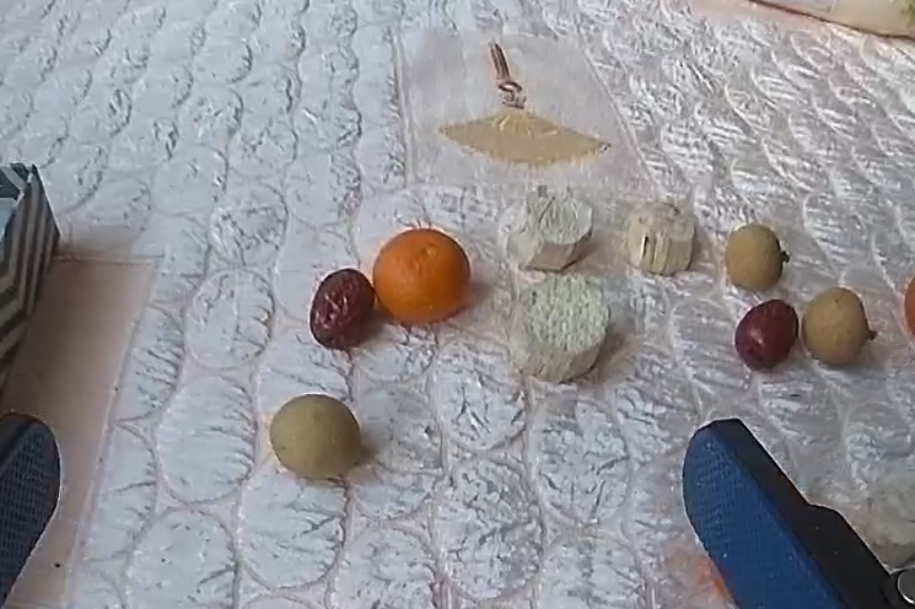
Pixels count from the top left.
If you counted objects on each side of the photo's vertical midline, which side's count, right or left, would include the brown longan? left
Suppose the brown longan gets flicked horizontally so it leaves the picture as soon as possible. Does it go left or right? left
